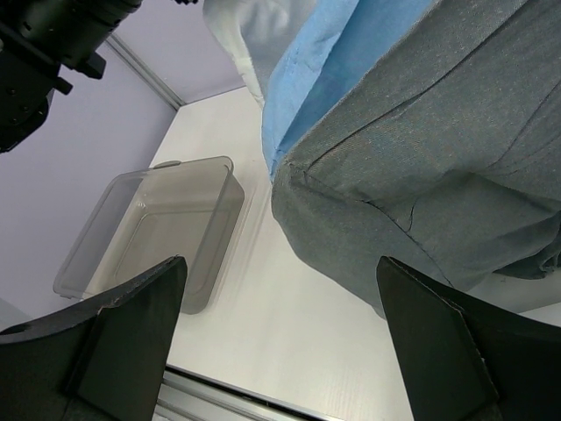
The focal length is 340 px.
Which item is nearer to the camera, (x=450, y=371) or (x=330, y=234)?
(x=450, y=371)

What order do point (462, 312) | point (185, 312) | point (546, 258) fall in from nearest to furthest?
point (462, 312), point (546, 258), point (185, 312)

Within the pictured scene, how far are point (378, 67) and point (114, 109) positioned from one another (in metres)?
0.984

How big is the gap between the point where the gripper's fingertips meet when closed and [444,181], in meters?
0.097

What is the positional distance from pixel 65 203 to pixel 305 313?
2.242 feet

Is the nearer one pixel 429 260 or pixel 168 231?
pixel 429 260

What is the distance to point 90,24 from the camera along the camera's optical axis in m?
0.248

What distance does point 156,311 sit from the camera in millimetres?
112

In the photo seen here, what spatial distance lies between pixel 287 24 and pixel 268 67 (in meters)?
0.033

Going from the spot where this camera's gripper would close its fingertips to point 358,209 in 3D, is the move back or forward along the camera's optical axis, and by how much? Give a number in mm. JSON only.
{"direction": "forward", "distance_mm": 41}

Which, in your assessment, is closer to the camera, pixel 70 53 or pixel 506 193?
pixel 506 193

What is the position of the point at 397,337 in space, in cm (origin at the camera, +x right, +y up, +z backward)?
(4.0, -4.3, -12.1)

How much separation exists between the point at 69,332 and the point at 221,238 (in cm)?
56.1

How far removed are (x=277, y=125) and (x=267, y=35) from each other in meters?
0.081

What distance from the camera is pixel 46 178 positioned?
0.801 metres

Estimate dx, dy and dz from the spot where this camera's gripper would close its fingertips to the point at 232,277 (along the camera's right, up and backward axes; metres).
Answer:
(-0.088, -0.092, -0.455)

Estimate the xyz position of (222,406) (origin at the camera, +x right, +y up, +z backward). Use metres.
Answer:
(-0.089, -0.277, -0.490)

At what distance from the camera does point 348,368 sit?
426mm

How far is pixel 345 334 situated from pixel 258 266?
0.649 feet

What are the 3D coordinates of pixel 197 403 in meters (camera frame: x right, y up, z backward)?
(-0.131, -0.285, -0.514)

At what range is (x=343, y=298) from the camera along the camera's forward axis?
47.6 cm

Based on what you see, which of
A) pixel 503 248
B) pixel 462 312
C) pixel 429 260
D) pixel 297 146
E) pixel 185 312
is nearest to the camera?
pixel 462 312

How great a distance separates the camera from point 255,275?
578 millimetres

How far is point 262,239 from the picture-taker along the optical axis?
61.2 centimetres

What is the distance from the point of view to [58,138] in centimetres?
82.3

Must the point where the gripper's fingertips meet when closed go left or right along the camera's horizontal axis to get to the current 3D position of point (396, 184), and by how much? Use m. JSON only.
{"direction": "right", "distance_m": 0.057}

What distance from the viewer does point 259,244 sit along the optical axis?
610 mm
